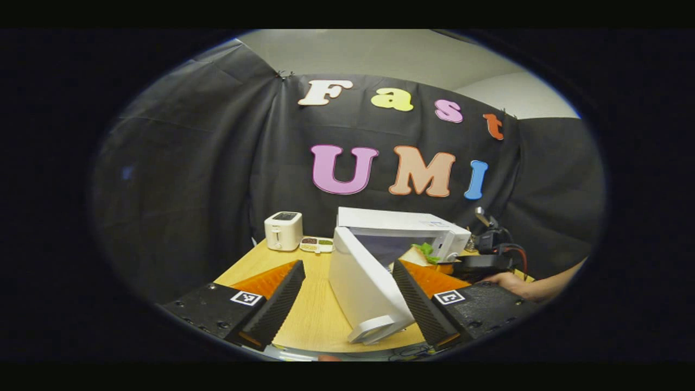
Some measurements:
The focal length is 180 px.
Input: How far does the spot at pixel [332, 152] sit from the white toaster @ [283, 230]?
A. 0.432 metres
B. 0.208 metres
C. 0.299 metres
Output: A.
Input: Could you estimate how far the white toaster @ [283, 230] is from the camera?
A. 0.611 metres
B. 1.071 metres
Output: A.
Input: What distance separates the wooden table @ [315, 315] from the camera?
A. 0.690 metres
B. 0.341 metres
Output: B.
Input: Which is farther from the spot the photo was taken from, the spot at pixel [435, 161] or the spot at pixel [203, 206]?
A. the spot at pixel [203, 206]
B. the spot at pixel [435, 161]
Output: B.
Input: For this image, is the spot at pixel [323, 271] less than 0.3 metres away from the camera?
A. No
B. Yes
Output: A.
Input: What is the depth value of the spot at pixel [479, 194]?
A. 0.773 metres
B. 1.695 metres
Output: A.
